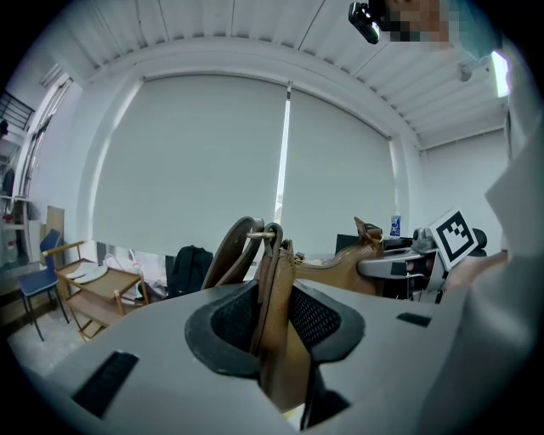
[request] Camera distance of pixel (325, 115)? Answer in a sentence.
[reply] The range from the camera to pixel (325, 115) is 1127mm.
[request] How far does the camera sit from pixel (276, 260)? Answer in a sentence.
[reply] The distance between the lens and pixel (276, 260) is 97mm.
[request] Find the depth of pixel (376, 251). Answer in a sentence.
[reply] From the viewpoint of this photo, pixel (376, 251) is 171mm away.
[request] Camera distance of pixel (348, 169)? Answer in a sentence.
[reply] From where the picture was taken, pixel (348, 169) is about 1183mm away.
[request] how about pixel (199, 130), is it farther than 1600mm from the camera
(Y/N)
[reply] N
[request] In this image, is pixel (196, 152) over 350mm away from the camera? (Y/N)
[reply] Y
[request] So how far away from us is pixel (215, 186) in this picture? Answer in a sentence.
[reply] Pixel (215, 186) sits 881mm from the camera.
